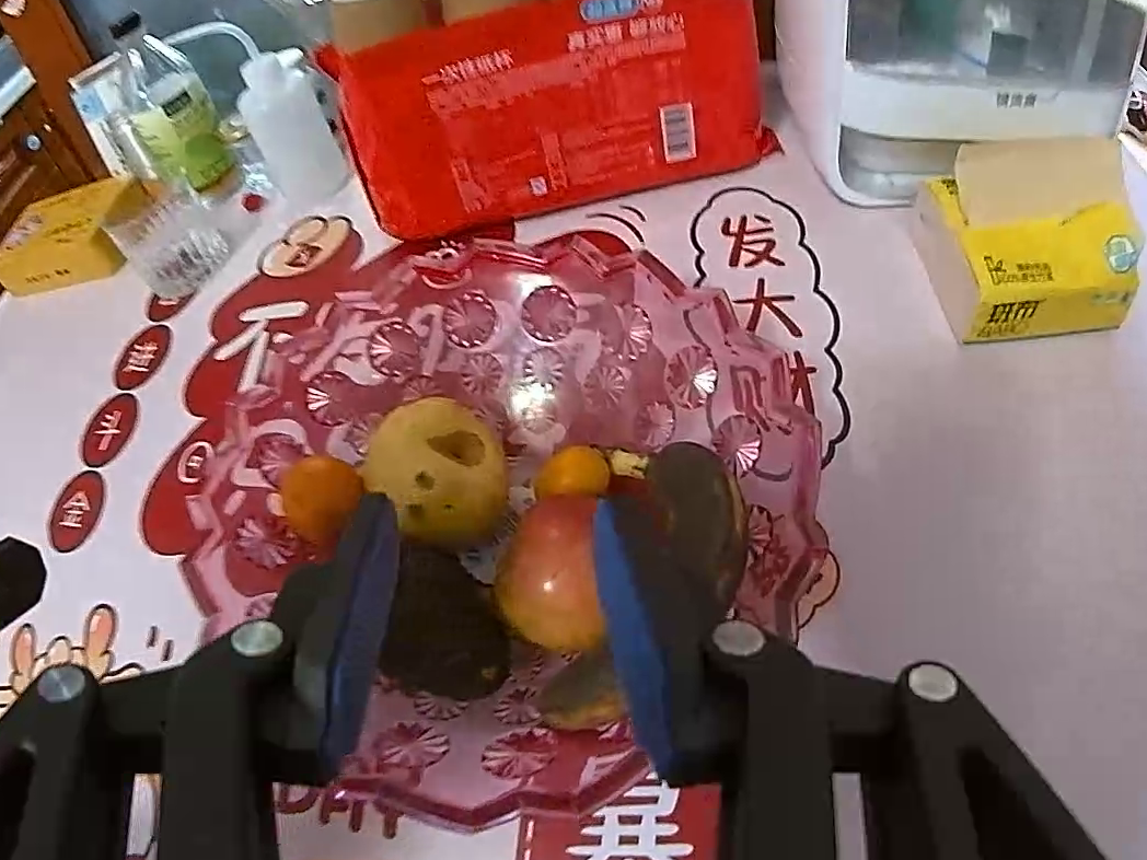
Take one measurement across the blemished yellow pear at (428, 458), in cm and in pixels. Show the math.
Physical size ~ 7.3 cm
Edge pixels: (387, 414), (497, 533)
Apparent size = sqrt((497 - 387)**2 + (533 - 414)**2) = 162 px
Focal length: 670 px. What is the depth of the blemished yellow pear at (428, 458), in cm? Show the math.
Depth = focal length * physical size / apparent size = 670 * 7.3 / 162 = 30.2 cm
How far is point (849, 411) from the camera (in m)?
0.315
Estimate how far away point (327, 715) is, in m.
0.070
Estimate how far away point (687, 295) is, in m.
0.305
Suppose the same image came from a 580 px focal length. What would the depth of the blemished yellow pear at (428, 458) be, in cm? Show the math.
Depth = focal length * physical size / apparent size = 580 * 7.3 / 162 = 26.1 cm
